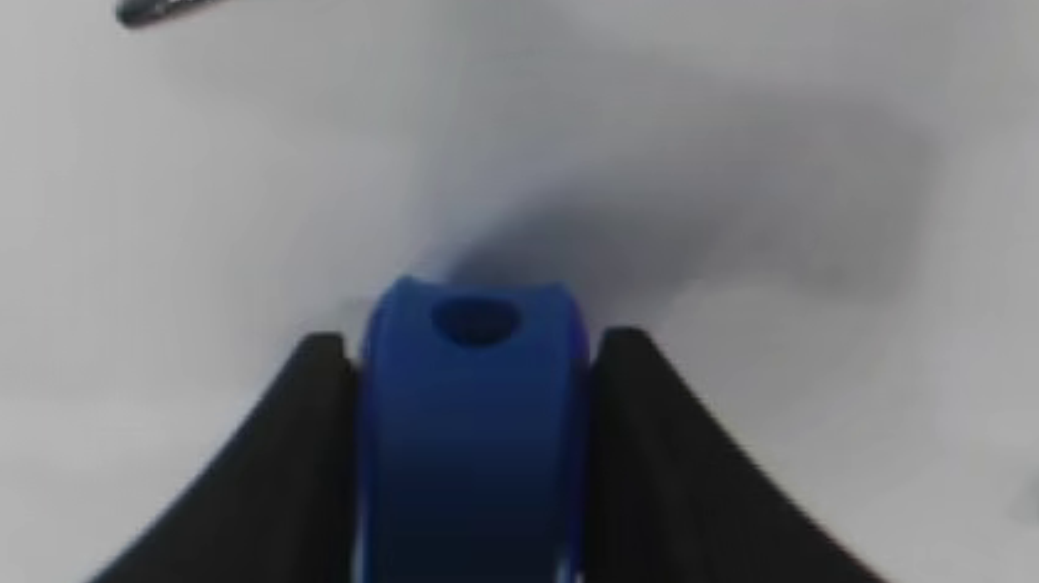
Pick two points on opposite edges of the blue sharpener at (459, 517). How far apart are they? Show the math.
True size ≈ 1.9 cm
Opposite edges: (355, 513), (582, 522)
Size in pixels = √((582 - 355)² + (522 - 513)²) = 227 px
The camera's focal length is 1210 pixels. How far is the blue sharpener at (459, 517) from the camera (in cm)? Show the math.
Depth = focal length × true size / size in pixels = 1210 × 1.9 / 227 = 10.1 cm
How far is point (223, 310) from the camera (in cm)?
13.4
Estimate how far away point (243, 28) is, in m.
0.117
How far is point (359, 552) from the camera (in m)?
0.103
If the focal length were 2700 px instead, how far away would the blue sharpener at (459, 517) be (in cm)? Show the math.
Depth = focal length × true size / size in pixels = 2700 × 1.9 / 227 = 22.6 cm
